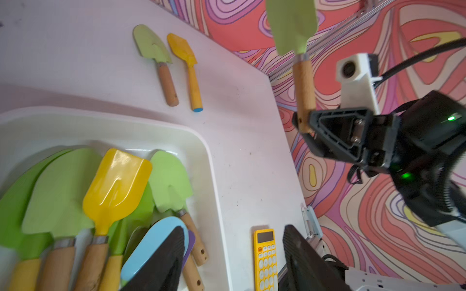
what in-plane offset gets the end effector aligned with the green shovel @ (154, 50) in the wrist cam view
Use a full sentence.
In the wrist camera view, aligning the jaws with the green shovel @ (154, 50) takes a move of 16.9 cm to the left and 9.7 cm up.
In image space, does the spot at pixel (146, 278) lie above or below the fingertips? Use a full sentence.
The spot at pixel (146, 278) appears below the fingertips in the image.
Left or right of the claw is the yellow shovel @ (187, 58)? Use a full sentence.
From the hand's current position, the yellow shovel @ (187, 58) is to the left.
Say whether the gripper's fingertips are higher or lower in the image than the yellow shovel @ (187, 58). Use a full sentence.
The gripper's fingertips are lower in the image.
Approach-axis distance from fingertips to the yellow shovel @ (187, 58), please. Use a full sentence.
Only counting the approach direction, the yellow shovel @ (187, 58) is forward of the fingertip plane by 38.0 cm.
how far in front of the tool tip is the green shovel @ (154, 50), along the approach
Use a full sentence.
The gripper's remaining advance to be level with the green shovel @ (154, 50) is 33.1 cm.
